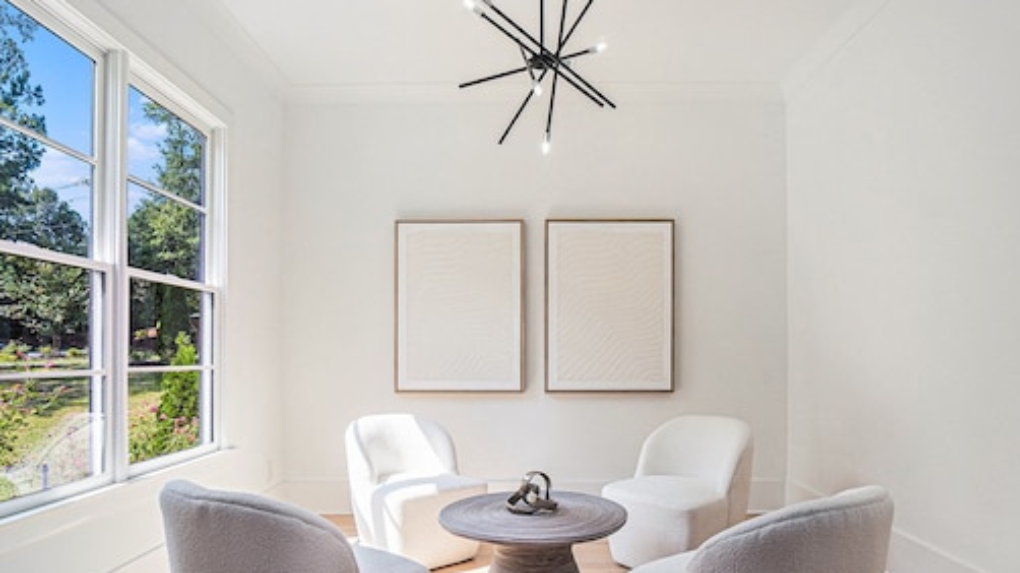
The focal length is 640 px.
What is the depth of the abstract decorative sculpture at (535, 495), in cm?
285.0
